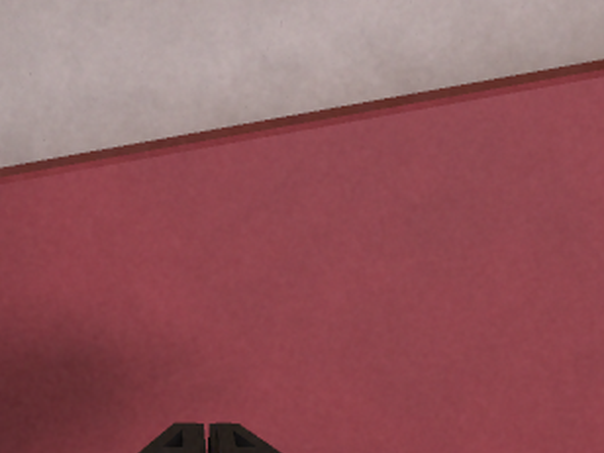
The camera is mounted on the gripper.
3D distance between the surface at 473,40 and the surface at 601,93 ... 89 centimetres
the surface at 136,32 vs the surface at 148,216 farther ... The surface at 136,32
the surface at 283,208 depth ... 24 centimetres
z offset the surface at 473,40 from the surface at 40,265 ... 87 centimetres
estimated depth of the surface at 593,161 ... 25 centimetres
the surface at 593,161 ↔ the surface at 148,216 distance ... 14 centimetres
the surface at 136,32–the surface at 283,208 distance ... 86 centimetres
lens-to-surface at 601,93 distance ... 25 centimetres
